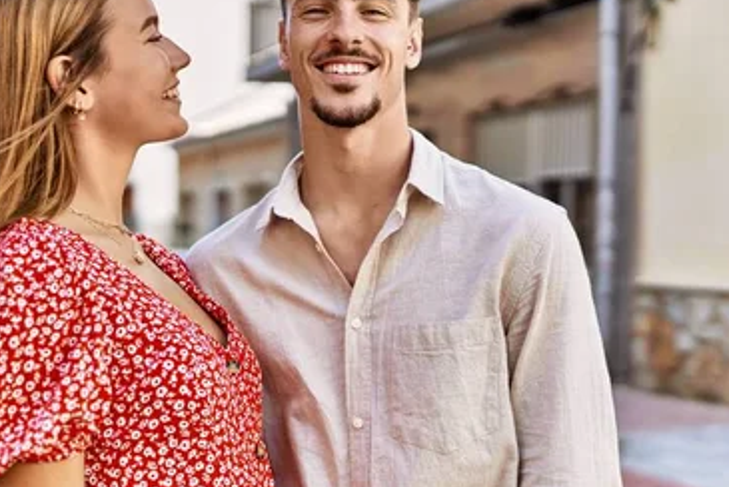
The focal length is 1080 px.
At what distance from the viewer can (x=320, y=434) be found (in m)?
1.60

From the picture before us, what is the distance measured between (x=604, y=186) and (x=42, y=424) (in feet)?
29.4

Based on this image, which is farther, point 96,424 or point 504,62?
point 504,62

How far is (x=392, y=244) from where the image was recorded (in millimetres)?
1622

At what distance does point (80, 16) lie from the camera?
1.51 metres

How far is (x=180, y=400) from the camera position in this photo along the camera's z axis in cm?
141

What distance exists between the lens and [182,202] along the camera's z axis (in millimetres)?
26851

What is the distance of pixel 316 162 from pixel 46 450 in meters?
0.66

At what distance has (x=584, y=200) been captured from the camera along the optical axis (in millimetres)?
11514

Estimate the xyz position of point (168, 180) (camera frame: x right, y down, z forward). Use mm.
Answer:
(-5073, -1624, 28184)

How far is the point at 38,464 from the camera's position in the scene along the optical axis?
1290 mm

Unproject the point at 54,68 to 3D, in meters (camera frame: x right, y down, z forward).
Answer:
(-0.42, -0.24, 1.49)

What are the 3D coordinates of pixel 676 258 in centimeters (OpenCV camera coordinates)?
(285, 14, 986)

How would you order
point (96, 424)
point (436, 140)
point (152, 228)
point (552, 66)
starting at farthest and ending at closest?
1. point (152, 228)
2. point (436, 140)
3. point (552, 66)
4. point (96, 424)

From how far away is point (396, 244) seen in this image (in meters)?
1.62

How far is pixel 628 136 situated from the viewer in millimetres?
10316

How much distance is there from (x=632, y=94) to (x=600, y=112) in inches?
13.3

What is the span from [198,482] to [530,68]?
10.9m

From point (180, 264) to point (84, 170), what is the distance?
27 centimetres

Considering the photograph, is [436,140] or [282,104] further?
[282,104]

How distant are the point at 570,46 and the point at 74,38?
33.3 ft

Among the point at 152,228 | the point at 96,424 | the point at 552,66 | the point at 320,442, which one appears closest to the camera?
the point at 96,424
